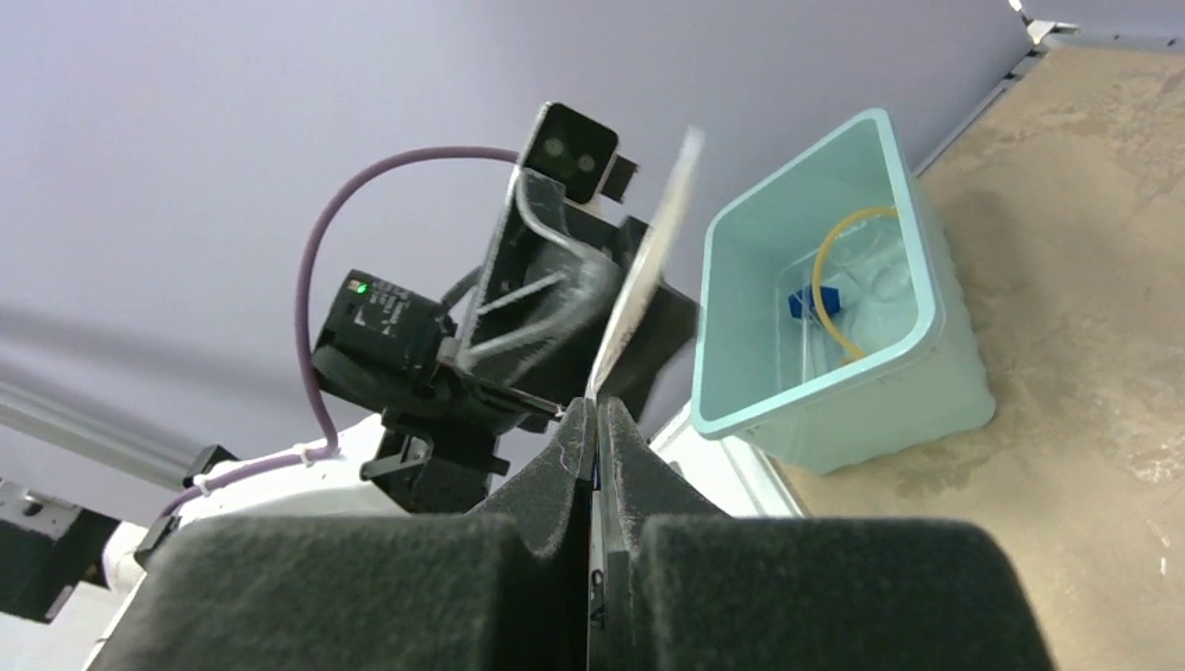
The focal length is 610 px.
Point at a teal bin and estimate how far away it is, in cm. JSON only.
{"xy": [829, 408], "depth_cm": 45.1}
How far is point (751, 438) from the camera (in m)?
0.500
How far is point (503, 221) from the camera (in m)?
0.258
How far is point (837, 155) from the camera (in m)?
0.584
